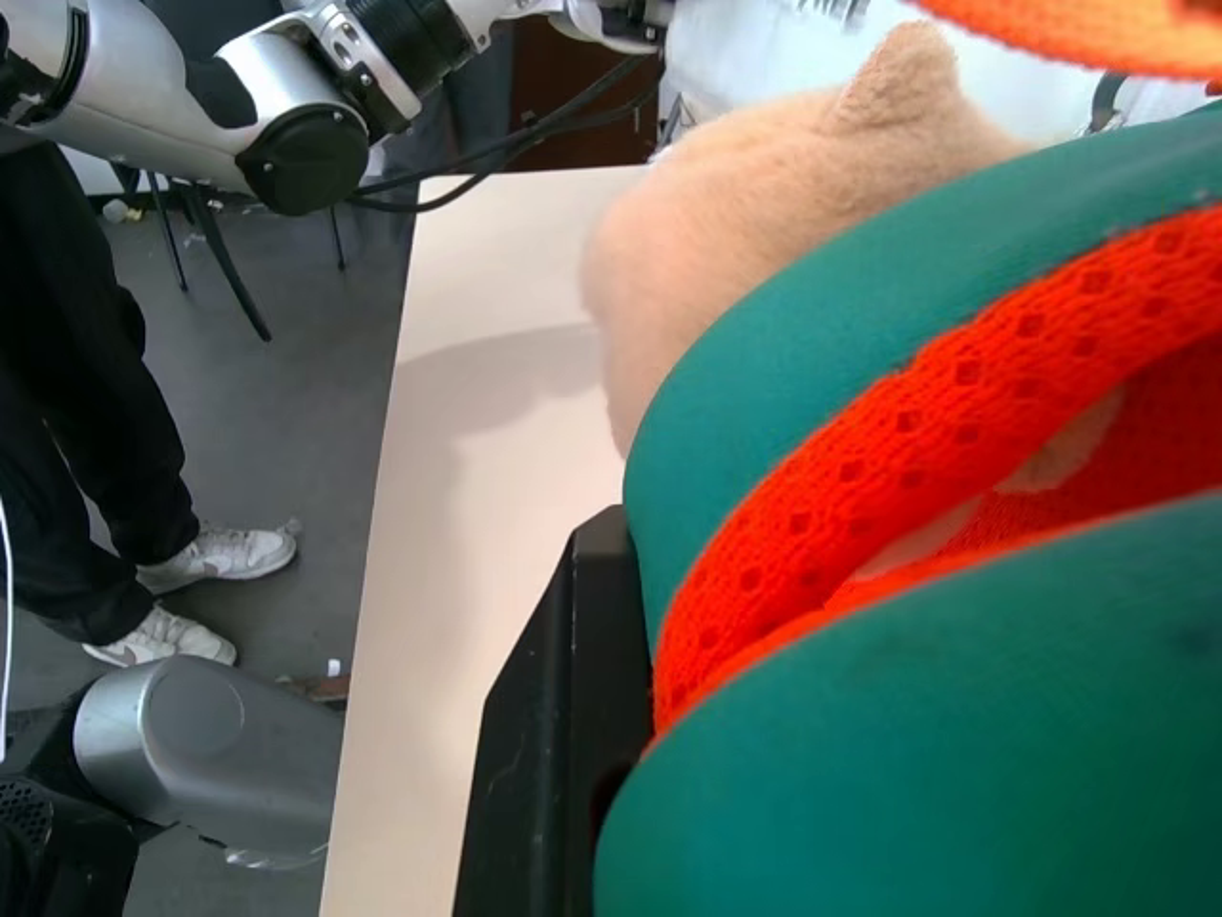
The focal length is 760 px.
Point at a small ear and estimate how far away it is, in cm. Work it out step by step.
Pixel: (909, 75)
Endpoints: (831, 112), (949, 50)
Span in the image = sqrt((949 - 831)^2 + (112 - 50)^2) = 133 px
Real span: about 1.7 cm
Depth = focal length * real span / span in the image = 760 * 1.7 / 133 = 9.7 cm
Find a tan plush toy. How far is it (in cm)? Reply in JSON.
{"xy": [778, 176], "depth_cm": 10.1}
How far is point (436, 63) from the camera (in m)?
0.365
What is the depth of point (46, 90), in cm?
27.9
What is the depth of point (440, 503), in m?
0.380
